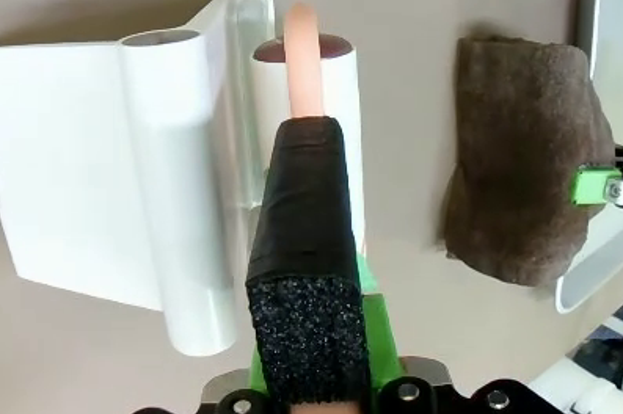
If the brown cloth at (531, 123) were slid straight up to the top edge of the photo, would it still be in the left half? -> no
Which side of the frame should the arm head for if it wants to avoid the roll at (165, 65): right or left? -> right
